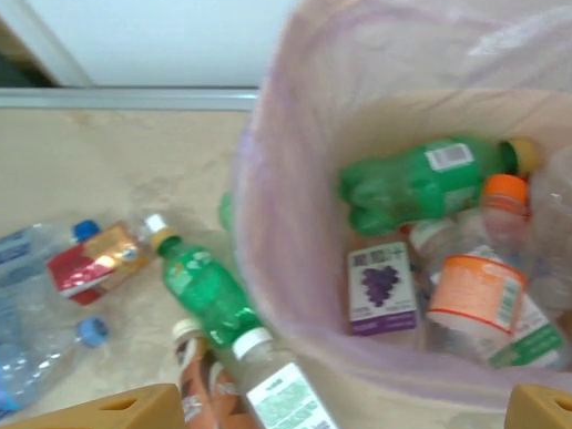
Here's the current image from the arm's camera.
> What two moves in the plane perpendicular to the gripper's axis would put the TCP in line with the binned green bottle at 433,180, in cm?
right: 6.6 / down: 3.1
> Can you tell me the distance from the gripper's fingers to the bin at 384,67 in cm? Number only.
27.4
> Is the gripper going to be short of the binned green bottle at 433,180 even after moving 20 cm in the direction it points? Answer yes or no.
yes
